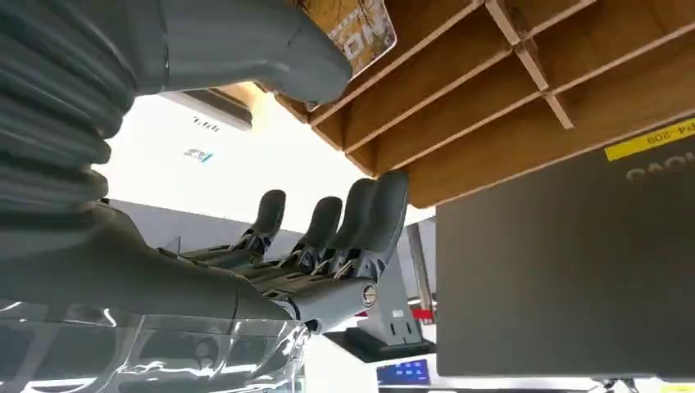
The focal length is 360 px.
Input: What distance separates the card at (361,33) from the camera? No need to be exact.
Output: About 140 millimeters from the camera.
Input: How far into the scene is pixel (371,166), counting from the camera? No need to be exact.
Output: Depth: 212 millimeters.
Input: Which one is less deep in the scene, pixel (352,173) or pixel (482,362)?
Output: Pretty sure it's pixel (482,362).
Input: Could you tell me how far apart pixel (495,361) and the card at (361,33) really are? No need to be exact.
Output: About 221 millimeters apart.
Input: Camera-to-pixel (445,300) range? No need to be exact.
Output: Somewhere near 276 millimeters.
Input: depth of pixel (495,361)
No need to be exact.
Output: Looks like 237 millimeters.
